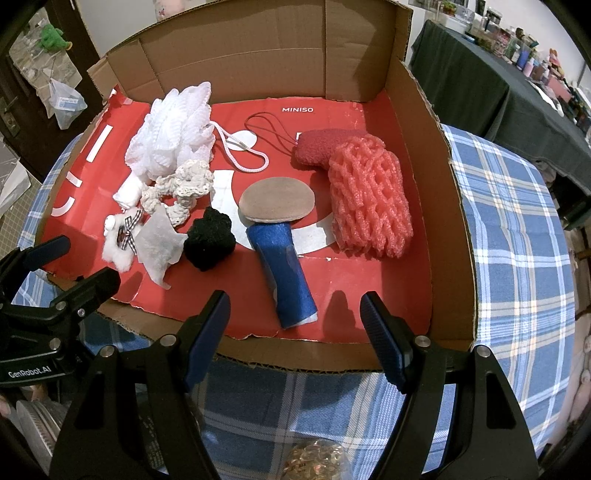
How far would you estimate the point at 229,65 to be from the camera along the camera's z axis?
0.20 m

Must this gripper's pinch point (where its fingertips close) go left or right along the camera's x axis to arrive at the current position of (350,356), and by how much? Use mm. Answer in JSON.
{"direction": "right", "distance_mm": 29}

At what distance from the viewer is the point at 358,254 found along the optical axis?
0.16 m

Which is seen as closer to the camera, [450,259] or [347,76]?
[450,259]

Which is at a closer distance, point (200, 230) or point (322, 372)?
point (322, 372)

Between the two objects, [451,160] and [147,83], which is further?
[147,83]

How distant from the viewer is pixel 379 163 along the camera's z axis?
0.12 m

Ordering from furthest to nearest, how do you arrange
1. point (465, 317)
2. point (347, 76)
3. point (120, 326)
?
point (347, 76), point (120, 326), point (465, 317)

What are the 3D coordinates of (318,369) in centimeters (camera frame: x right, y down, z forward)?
(1.2, 6.3, 9.4)

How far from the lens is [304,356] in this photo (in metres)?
0.11

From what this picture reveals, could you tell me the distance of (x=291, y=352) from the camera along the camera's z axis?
4.42 inches

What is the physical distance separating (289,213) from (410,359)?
11.3 cm

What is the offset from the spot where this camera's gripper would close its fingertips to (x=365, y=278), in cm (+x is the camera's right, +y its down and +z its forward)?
(4.9, -0.7, 2.1)

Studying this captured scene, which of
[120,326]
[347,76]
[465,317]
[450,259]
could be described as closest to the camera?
[465,317]

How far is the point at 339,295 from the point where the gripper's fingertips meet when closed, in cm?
3.5

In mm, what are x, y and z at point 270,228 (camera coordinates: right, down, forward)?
(-16, -5, 152)

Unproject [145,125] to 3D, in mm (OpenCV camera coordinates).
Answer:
(-129, -97, 152)

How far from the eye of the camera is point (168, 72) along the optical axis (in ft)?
0.65

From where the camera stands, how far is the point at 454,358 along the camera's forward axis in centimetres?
6.0

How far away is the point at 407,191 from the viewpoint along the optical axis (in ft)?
0.49

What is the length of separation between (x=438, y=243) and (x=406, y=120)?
0.358 ft

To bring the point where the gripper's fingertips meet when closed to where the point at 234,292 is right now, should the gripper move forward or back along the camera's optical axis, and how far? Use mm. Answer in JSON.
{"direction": "forward", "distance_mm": 23}

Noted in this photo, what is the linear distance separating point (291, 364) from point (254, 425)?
74 mm

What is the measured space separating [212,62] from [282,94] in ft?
0.31

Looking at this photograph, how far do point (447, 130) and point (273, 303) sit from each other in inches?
10.89

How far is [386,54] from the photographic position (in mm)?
164
